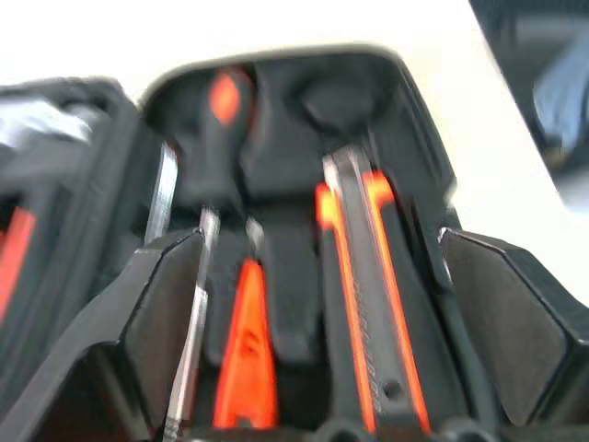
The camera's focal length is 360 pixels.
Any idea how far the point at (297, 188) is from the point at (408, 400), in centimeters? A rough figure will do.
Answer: 9
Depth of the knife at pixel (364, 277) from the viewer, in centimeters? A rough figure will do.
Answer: 12
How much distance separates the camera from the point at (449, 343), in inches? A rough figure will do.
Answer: 4
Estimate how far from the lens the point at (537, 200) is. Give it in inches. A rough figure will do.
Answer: 6
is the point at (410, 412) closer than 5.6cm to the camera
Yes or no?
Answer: no
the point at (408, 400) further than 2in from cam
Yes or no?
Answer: yes
